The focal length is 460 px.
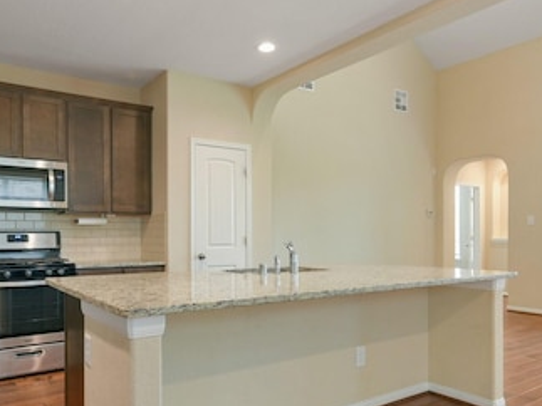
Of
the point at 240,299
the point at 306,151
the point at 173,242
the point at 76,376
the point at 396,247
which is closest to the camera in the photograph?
the point at 240,299

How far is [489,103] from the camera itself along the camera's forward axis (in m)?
7.43

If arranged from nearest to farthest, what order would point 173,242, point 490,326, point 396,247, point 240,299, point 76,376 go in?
point 240,299
point 76,376
point 490,326
point 173,242
point 396,247

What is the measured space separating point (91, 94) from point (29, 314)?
2.34m

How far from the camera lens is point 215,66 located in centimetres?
448

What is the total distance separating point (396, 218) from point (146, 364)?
632 centimetres

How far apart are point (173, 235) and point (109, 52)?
177 cm

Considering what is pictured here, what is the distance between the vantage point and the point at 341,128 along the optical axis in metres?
6.69

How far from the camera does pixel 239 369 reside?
2.41 m

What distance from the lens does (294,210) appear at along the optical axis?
609cm

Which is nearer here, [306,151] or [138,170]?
[138,170]

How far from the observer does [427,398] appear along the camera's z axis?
326 centimetres

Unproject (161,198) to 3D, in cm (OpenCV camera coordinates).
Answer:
(-111, -3, 452)

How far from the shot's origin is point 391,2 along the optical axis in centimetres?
339

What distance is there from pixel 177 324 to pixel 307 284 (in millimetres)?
685

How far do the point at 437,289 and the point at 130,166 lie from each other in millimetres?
3053

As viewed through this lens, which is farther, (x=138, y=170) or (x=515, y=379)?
(x=138, y=170)

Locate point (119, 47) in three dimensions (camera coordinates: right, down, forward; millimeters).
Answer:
(-1318, -1326, 3922)

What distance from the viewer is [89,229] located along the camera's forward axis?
15.1 ft

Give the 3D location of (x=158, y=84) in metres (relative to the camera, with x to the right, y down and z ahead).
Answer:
(-1.17, -1.20, 4.68)

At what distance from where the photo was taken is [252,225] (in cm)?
502

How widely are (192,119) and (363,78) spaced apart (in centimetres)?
332
